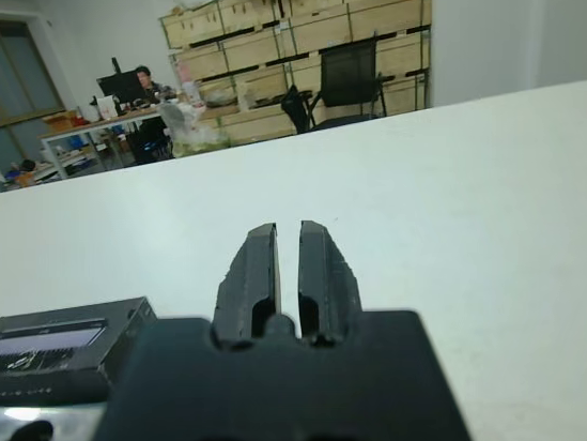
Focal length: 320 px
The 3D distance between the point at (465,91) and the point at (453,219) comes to 241 centimetres.
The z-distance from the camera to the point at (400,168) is 38 centimetres.
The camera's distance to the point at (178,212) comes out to 40 centimetres.
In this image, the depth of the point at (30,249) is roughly 39 centimetres.
